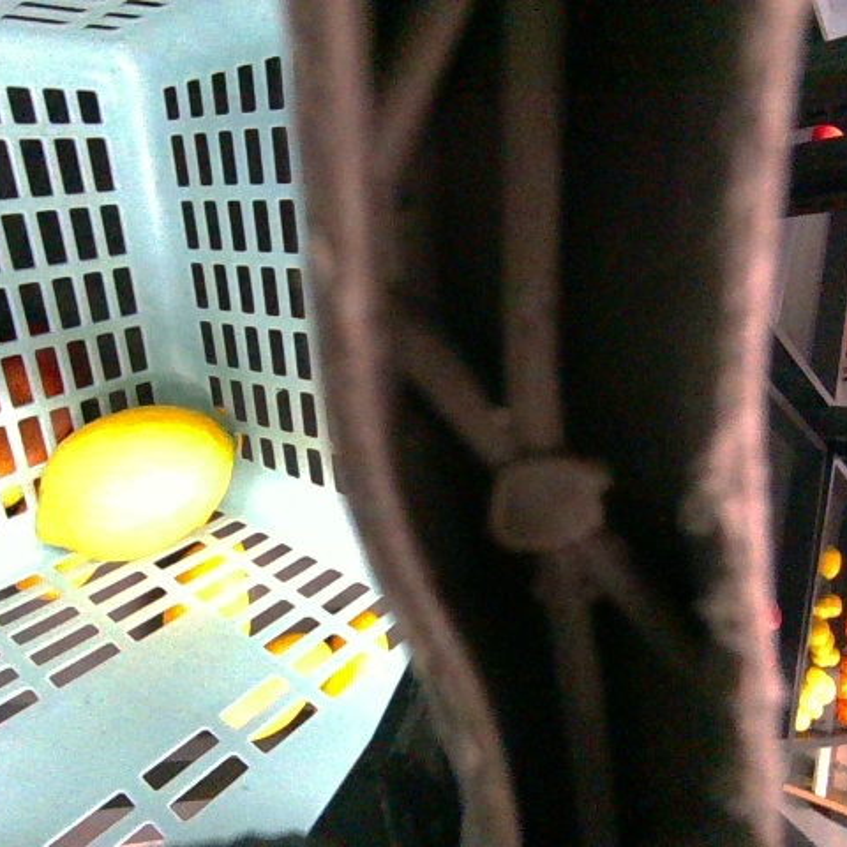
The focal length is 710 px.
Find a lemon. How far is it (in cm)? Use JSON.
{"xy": [133, 482], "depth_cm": 29.2}
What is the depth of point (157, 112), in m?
0.287
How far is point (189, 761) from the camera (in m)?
0.219
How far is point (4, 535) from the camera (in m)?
0.295
